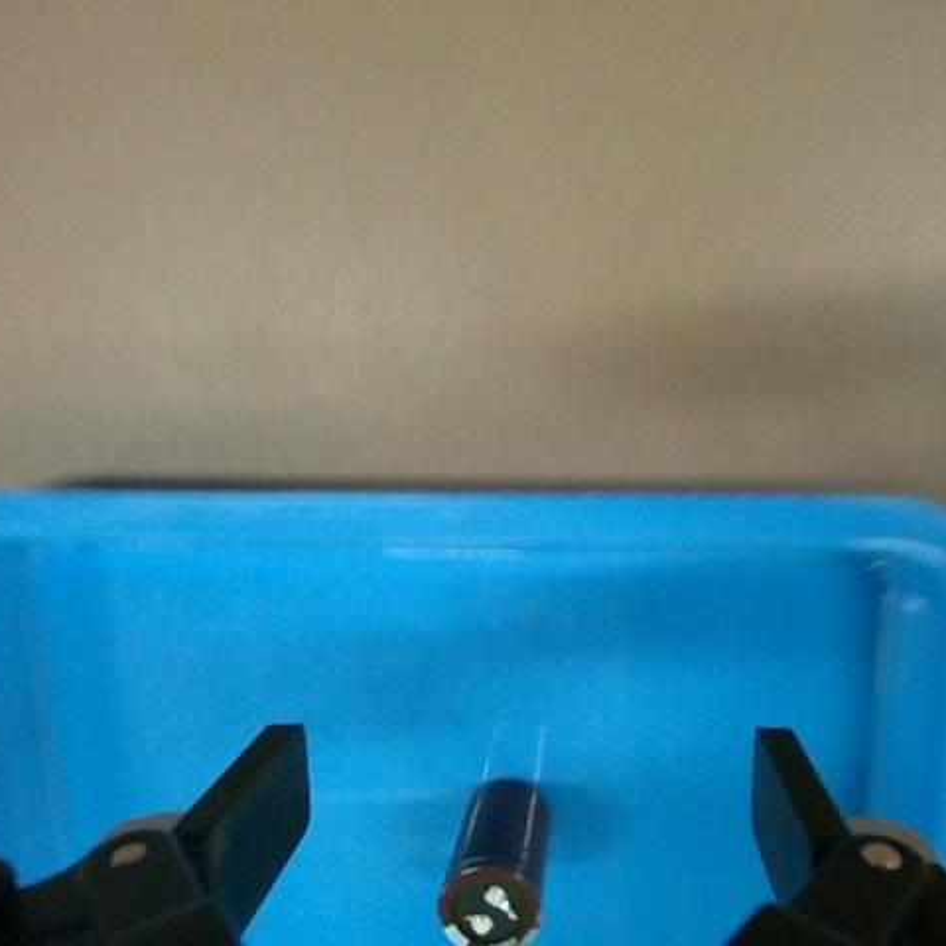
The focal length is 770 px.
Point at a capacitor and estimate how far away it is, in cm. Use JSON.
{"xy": [489, 895], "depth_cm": 20.6}
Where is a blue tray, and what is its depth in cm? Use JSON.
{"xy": [592, 645], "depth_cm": 25.0}
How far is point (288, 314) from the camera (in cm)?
23.6
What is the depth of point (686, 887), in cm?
26.4
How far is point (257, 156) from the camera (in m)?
0.228
